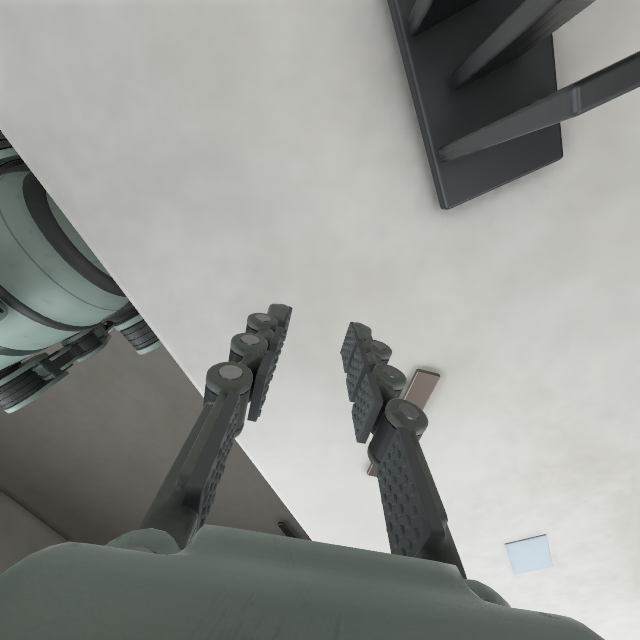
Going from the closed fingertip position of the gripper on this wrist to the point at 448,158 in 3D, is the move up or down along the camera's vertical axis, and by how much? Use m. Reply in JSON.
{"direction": "up", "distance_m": 0.166}

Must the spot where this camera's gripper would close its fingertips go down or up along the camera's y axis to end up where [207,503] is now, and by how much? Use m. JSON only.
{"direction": "down", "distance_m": 0.030}

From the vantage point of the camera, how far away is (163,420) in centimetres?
141.2

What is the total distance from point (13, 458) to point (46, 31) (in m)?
2.21

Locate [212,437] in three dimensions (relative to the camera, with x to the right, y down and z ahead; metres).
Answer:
(-0.027, 0.029, 0.067)

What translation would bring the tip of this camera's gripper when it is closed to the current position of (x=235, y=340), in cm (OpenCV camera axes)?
(-3.2, -0.6, -4.0)

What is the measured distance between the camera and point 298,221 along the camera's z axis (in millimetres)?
312

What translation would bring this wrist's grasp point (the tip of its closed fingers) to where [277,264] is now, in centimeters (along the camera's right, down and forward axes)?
(-5.0, -8.2, 18.3)

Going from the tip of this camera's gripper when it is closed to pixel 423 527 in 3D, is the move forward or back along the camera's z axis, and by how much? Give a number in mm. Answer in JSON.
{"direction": "back", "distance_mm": 87}

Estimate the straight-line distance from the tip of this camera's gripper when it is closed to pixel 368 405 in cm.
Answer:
5.3

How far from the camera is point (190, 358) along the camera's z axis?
0.38m

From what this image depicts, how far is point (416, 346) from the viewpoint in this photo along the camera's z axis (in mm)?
375

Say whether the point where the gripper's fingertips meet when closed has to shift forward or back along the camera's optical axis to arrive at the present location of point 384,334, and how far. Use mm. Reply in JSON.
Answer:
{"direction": "forward", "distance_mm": 219}

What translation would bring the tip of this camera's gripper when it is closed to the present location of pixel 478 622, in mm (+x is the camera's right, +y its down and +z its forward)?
(23, 26, -113)

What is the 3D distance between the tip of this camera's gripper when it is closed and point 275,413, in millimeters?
310

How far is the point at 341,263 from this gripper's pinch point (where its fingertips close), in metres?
0.20

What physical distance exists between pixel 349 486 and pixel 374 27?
61.2 centimetres

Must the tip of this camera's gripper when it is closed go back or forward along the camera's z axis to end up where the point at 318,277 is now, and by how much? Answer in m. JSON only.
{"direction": "forward", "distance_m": 0.189}

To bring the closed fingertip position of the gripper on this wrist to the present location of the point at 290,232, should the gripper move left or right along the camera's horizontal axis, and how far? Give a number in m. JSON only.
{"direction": "left", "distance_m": 0.033}

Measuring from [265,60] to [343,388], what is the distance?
0.39m
